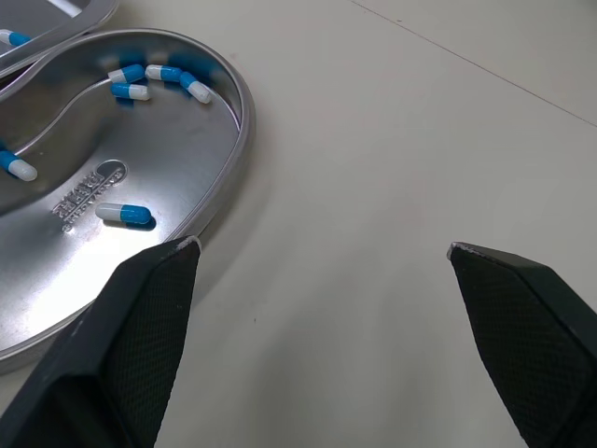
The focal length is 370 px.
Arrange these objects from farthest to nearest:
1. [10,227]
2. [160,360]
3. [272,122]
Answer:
[272,122], [10,227], [160,360]

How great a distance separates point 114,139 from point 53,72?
39mm

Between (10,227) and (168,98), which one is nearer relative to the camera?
(10,227)

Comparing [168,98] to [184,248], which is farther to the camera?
[168,98]

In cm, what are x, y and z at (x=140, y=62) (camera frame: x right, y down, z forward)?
(-8.6, -8.8, 19.3)

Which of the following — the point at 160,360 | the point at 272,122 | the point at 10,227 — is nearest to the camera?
the point at 160,360

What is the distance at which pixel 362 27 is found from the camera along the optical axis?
242 millimetres

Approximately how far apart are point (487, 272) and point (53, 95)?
19.9 cm

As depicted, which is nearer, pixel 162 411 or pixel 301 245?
pixel 162 411

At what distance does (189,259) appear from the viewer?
0.290 feet

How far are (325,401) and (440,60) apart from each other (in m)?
0.215

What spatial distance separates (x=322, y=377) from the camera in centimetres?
13.0

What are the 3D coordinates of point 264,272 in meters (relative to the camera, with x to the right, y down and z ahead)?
(-0.015, 0.019, 0.153)

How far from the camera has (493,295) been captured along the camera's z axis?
0.080 m

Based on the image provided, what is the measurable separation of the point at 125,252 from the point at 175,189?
0.120 ft

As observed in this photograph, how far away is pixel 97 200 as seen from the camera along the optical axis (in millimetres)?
164

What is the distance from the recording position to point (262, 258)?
0.156 metres

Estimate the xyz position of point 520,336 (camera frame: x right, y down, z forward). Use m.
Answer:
(0.043, 0.021, 0.070)

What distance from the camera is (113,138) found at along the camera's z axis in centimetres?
17.9

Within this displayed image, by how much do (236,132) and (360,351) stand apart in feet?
0.400

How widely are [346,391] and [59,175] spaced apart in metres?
0.155

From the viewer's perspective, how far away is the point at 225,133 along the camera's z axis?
187 mm

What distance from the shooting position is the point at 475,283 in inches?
3.52
